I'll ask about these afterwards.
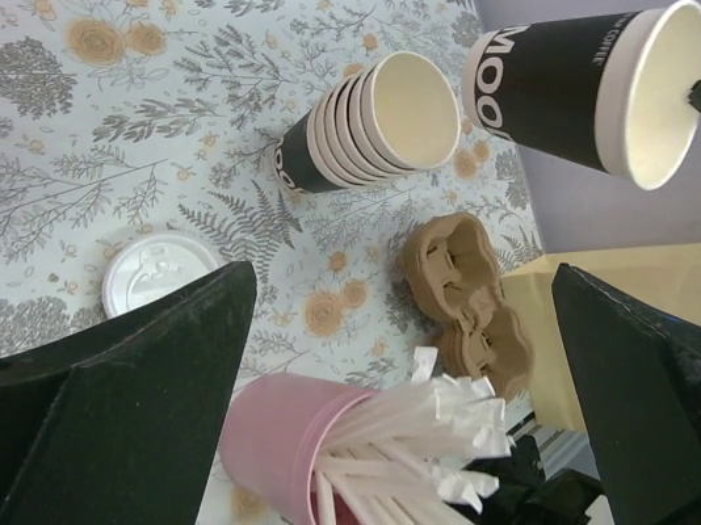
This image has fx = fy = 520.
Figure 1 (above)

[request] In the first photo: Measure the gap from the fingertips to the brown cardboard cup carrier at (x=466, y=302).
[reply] 41.4 centimeters
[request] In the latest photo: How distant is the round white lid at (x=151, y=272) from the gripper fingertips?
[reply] 33.1 centimeters
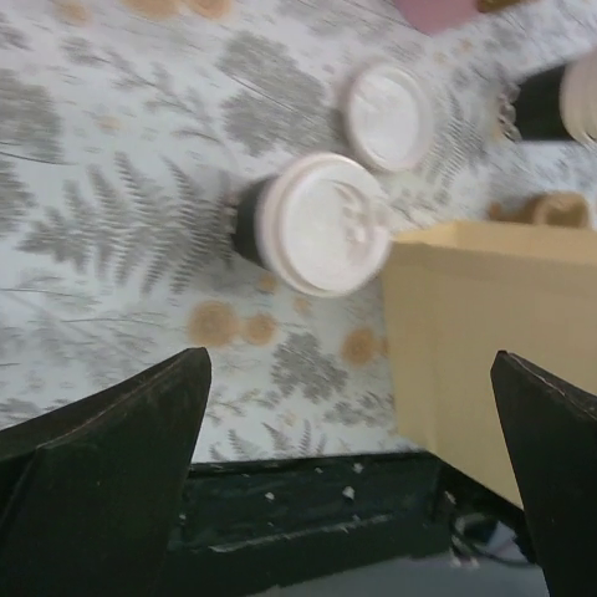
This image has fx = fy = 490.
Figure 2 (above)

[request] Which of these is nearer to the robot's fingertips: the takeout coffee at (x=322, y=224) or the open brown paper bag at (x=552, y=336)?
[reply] the takeout coffee
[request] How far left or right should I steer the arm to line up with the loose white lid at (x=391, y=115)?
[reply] 3.1 centimeters to the right
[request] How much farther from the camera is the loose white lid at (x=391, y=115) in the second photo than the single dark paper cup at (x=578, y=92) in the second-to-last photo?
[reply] 19.5 centimeters
